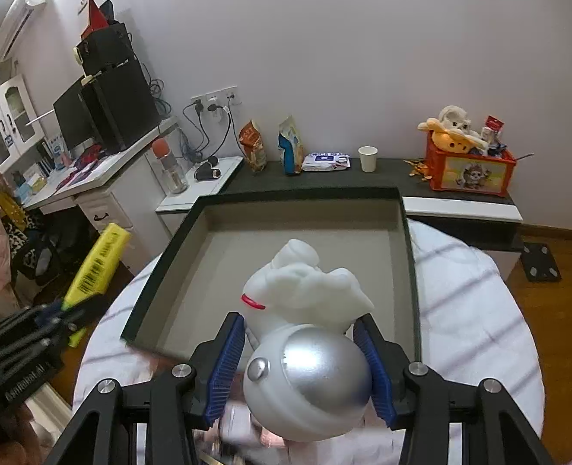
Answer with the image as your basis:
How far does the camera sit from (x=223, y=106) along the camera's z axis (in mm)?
1090

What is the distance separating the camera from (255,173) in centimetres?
116.5

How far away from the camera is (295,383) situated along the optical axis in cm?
7.4

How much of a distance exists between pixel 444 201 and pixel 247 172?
32.73 inches

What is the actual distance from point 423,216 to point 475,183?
0.265 metres

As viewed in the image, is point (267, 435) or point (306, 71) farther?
point (306, 71)

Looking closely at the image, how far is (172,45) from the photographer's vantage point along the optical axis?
909 millimetres

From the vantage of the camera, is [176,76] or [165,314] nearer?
[165,314]

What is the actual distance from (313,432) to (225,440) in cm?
16.5

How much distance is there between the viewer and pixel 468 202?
776 mm

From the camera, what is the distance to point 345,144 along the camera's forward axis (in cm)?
109.1

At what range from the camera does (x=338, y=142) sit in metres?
1.093

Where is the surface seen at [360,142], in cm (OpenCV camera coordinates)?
(31.2, -38.7, 106.7)

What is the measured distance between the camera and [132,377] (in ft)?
0.794

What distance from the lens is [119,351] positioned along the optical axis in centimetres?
27.2

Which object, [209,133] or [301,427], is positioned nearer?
[301,427]

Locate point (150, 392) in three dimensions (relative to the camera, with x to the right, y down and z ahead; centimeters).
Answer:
(-4.4, 4.9, 6.5)

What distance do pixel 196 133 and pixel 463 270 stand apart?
1.274 metres

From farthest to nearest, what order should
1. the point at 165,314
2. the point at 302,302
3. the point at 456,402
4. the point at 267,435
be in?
the point at 165,314 → the point at 267,435 → the point at 302,302 → the point at 456,402

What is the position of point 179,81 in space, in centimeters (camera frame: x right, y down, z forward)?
(-50.5, -71.7, 104.5)

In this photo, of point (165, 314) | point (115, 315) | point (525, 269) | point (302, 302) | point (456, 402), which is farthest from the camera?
point (525, 269)

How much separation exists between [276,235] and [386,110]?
0.863m

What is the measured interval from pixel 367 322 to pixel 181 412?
0.252 feet
